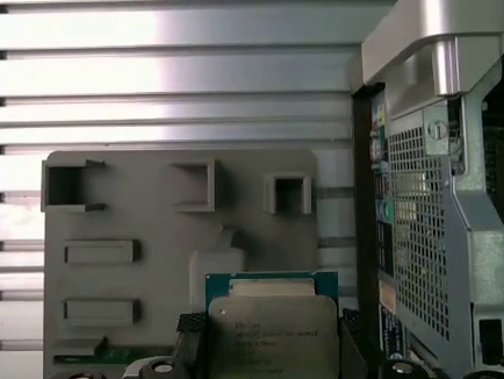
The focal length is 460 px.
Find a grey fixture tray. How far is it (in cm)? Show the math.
Position in the image: (126, 216)
Opposite edges: (45, 262), (319, 257)
Apparent size = sqrt((319 - 45)**2 + (262 - 257)**2) = 274 px
Real size ~ 22.0 cm
Depth = focal length * real size / apparent size = 460 * 22.0 / 274 = 36.9 cm
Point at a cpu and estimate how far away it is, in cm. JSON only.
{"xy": [272, 355], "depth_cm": 15.0}
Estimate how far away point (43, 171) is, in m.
0.334
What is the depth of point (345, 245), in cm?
37.3
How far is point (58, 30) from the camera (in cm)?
38.8
